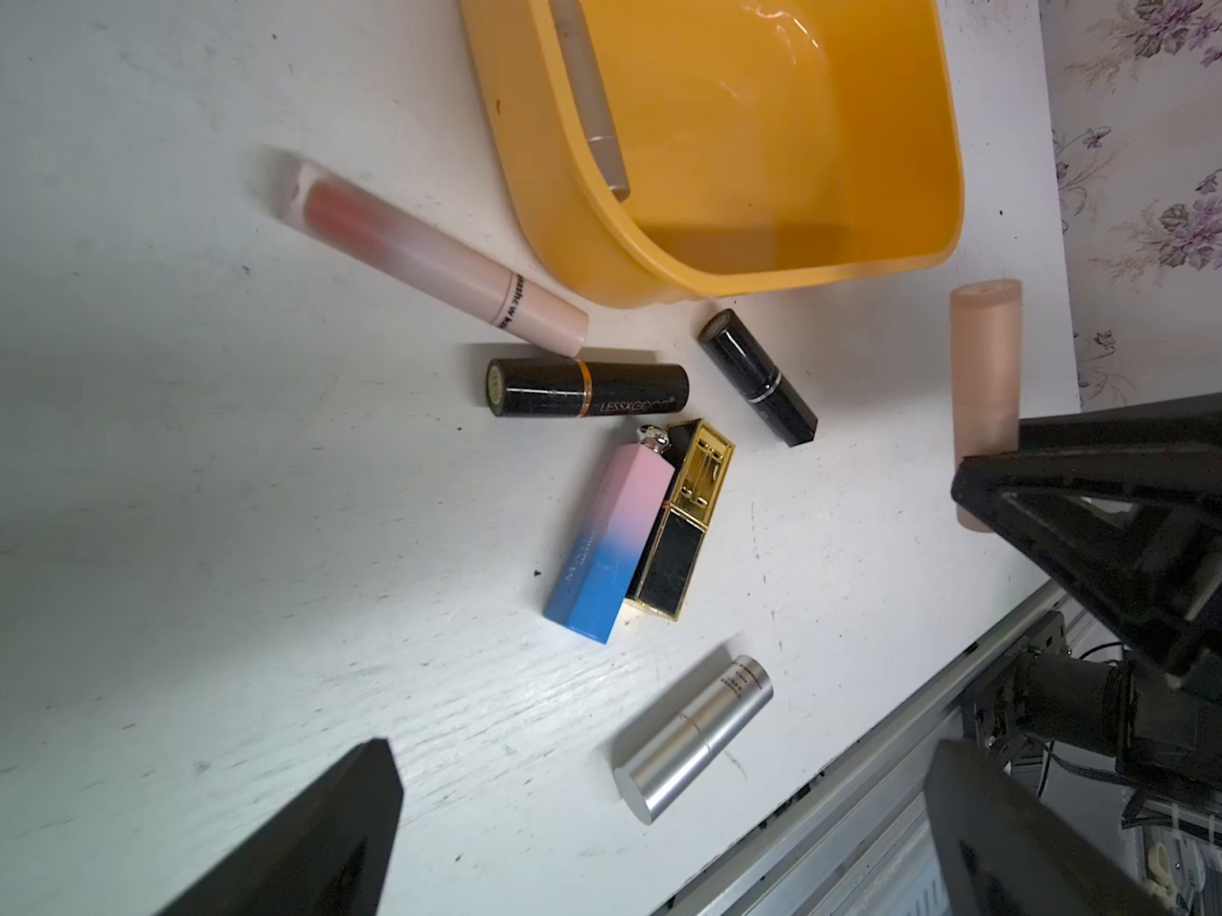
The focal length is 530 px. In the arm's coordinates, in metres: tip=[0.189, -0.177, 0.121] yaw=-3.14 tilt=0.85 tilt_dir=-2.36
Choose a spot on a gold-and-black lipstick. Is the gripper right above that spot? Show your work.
Gold-and-black lipstick: pixel (680, 526)
Where the gripper would land: (474, 650)
Offset right in the picture ≈ 0.071 m
Offset up in the picture ≈ 0.038 m
Picture right, in the arm's axes = (cos(yaw), sin(yaw)) = (cos(-3.14), sin(-3.14)) = (-1.000, -0.002)
Picture up, in the arm's axes = (-sin(yaw), cos(yaw)) = (0.002, -1.000)
Move = offset right × picture right + offset up × picture up = 0.071 × (-1.000, -0.002) + 0.038 × (0.002, -1.000) = (-0.071, -0.038) m
New position = tip + move = (0.189, -0.177) + (-0.071, -0.038) = (0.118, -0.215) m
Length of the move = √((-0.071)² + (-0.038)²) = 0.081 m
Lined up (within 0.02 m)? 0.081 ≥ 0.02, so no
